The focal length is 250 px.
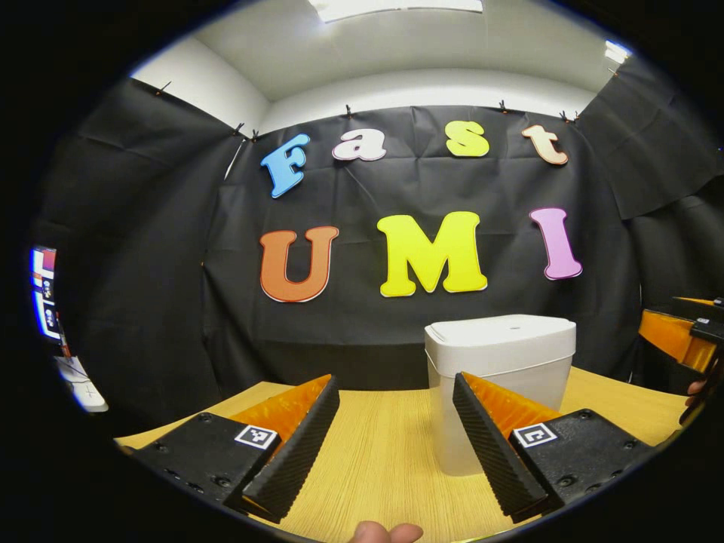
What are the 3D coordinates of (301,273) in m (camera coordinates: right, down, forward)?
(-0.192, 0.006, 0.742)

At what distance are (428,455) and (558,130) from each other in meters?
1.290

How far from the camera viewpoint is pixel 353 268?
28.20 inches

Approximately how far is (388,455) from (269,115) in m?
1.294

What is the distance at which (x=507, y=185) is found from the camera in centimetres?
66.2

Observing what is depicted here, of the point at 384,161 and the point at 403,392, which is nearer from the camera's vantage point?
the point at 403,392

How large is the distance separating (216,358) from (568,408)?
107.2cm

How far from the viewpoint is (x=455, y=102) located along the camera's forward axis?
722 millimetres

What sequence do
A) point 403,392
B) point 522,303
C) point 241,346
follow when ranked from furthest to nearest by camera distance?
point 241,346, point 522,303, point 403,392

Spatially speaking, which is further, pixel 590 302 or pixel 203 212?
pixel 203 212

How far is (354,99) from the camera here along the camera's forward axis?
0.756 metres

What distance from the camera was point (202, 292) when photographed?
0.732 metres

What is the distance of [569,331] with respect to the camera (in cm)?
18.7

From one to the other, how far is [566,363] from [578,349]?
0.640m

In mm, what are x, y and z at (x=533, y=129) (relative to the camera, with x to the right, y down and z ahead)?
(654, -673, 622)

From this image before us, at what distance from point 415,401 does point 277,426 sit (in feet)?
1.516

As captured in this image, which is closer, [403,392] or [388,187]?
[403,392]

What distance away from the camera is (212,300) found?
0.745 meters

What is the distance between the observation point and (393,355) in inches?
26.11

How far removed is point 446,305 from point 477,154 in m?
0.614

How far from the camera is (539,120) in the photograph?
627 mm

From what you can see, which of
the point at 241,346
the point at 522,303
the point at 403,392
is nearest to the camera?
the point at 403,392

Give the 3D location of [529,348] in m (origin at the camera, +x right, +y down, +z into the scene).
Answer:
(0.169, 0.092, 0.192)
